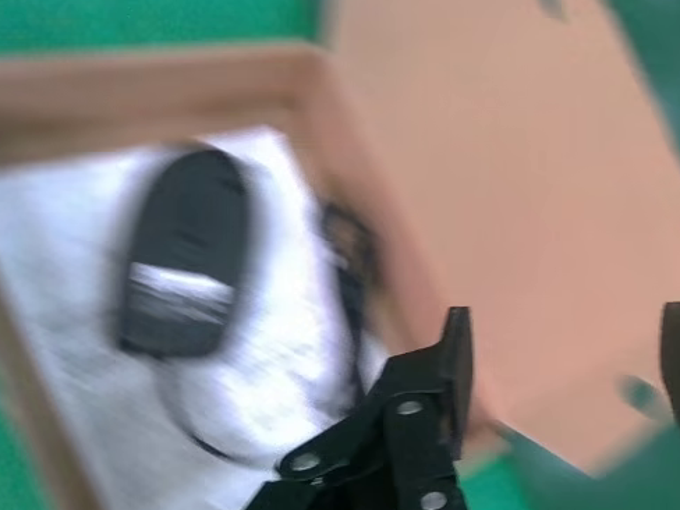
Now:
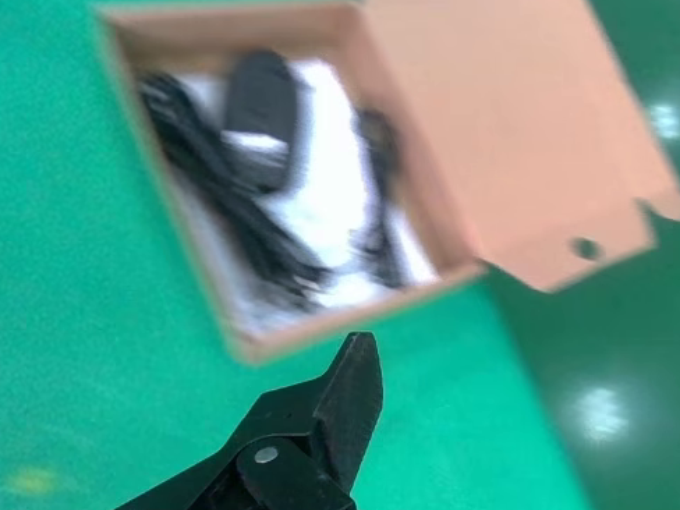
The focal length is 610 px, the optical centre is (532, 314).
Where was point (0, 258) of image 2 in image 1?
out of view
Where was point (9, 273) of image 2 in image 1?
out of view
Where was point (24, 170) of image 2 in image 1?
out of view
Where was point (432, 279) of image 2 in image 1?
hidden
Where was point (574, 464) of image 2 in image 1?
out of view
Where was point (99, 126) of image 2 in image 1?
out of view
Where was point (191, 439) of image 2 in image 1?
out of view
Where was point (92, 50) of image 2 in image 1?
out of view
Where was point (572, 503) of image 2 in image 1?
out of view
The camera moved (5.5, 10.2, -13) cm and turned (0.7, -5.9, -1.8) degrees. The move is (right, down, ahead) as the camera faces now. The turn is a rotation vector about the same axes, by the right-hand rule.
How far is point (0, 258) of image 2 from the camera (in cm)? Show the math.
Same point in image 1: out of view, so can't triangulate
Depth ~ 35.7 cm
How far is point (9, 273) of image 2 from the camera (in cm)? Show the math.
Same point in image 1: out of view, so can't triangulate
Depth ~ 35.7 cm
